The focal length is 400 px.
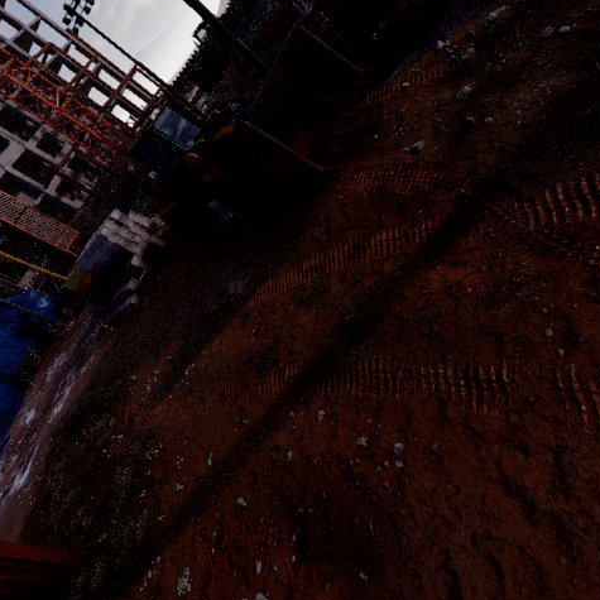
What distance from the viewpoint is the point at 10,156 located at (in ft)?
145

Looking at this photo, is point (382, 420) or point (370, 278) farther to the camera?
point (370, 278)

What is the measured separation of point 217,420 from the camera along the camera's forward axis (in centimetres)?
926

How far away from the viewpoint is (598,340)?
4.16 meters

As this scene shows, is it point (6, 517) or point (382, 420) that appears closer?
point (382, 420)

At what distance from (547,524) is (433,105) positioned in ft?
26.2

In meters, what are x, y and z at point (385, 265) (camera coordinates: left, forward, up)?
(-1.58, 7.32, 0.63)

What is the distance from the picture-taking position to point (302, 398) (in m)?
7.33

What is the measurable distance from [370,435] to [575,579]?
271 centimetres

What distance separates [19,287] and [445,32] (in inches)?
1746

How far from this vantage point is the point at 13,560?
10.2 metres

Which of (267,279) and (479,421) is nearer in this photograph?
(479,421)

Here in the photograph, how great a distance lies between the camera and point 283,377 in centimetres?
805

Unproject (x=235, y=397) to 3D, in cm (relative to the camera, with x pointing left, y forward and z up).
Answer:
(141, 909, -213)

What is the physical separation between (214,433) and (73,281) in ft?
121

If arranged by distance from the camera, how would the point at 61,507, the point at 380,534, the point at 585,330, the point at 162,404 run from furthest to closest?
the point at 61,507, the point at 162,404, the point at 380,534, the point at 585,330

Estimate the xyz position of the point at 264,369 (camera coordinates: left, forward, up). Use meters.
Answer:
(0.73, 8.61, -1.45)

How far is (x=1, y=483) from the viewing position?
24228 mm

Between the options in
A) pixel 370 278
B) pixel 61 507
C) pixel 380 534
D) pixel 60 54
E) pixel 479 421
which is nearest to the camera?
pixel 479 421

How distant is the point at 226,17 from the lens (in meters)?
36.9

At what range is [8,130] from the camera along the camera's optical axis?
49.0 meters

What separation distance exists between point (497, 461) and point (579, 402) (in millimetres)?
1053

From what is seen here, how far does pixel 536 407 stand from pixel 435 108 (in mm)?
6777
